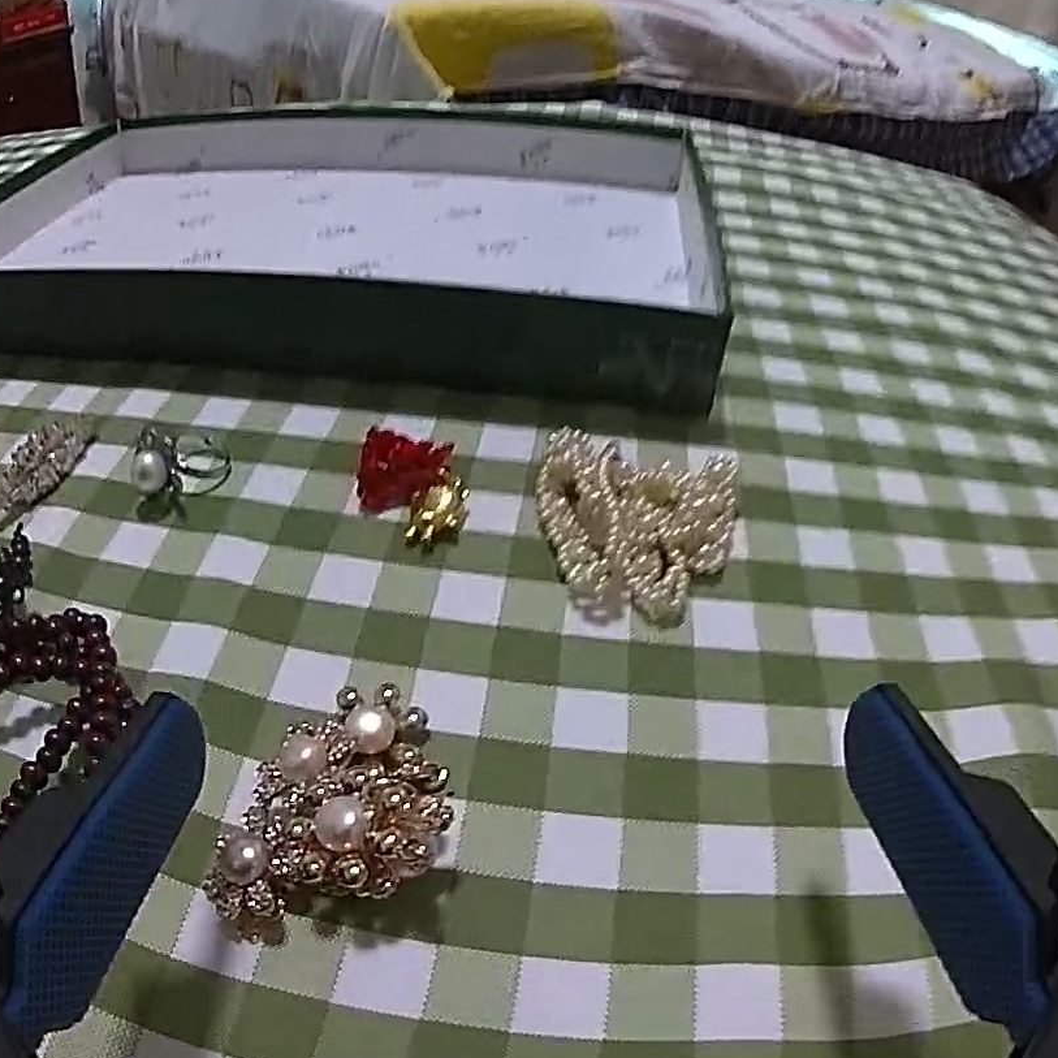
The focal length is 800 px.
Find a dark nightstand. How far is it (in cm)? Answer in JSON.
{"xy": [20, 83], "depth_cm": 165.6}
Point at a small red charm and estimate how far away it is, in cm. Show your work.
Location: (396, 465)
Edge pixels: (357, 466), (433, 483)
Size in pixels = sqrt((433 - 357)**2 + (483 - 466)**2) = 78 px
Real size ~ 2.0 cm
Depth = focal length * real size / size in pixels = 800 * 2.0 / 78 = 20.5 cm
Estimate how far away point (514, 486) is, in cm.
20.7
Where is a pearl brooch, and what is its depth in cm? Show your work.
Location: (626, 530)
Edge pixels: (539, 514), (730, 547)
Size in pixels = sqrt((730 - 539)**2 + (547 - 514)**2) = 194 px
Real size ~ 4.7 cm
Depth = focal length * real size / size in pixels = 800 * 4.7 / 194 = 19.4 cm
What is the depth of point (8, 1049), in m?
0.041
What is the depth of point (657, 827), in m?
0.135
